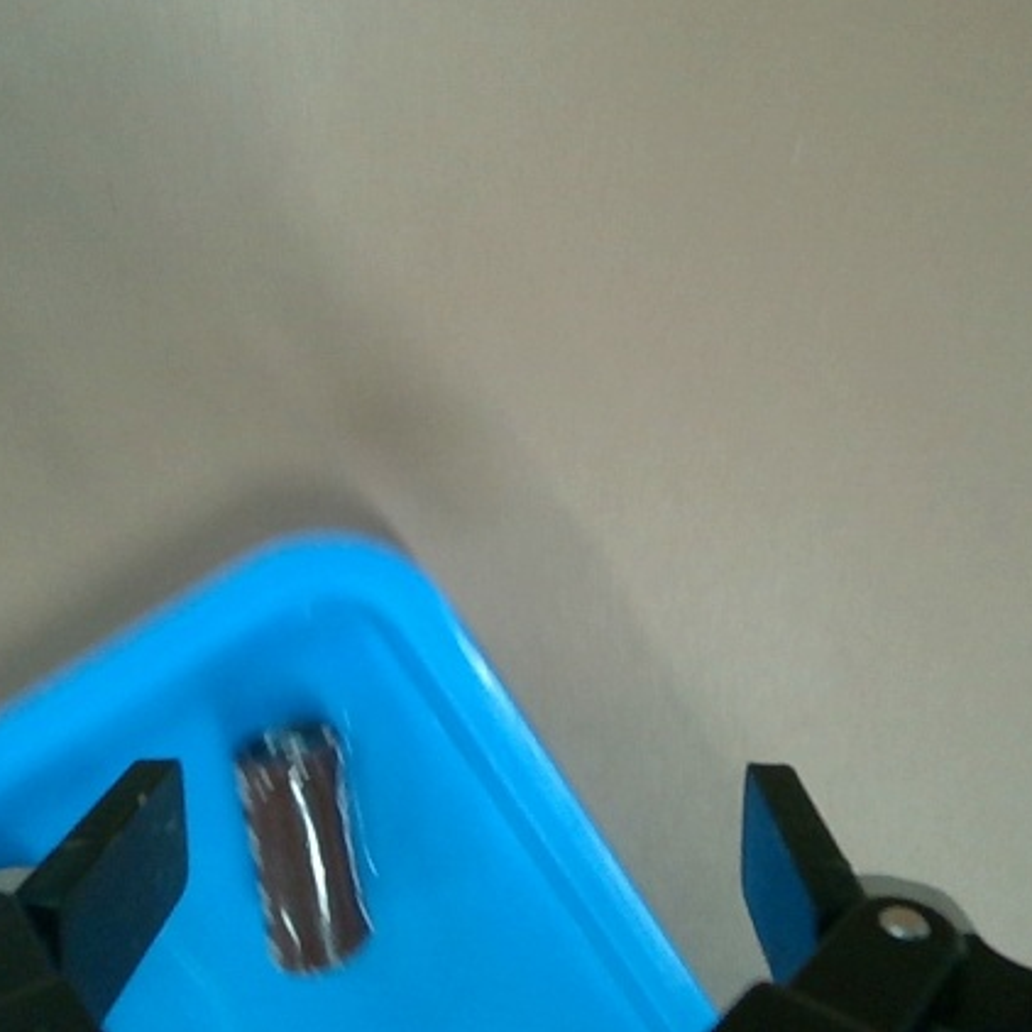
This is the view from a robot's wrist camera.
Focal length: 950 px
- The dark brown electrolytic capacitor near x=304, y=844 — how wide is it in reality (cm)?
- Around 2.5 cm, I'd say.
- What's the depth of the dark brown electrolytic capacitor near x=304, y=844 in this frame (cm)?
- Somewhere near 24.3 cm.
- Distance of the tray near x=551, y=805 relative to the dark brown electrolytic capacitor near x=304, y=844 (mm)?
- ~65 mm
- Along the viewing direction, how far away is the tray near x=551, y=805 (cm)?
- That's 25.1 cm.
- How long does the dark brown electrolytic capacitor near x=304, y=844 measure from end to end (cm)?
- My estimate is 6.4 cm.
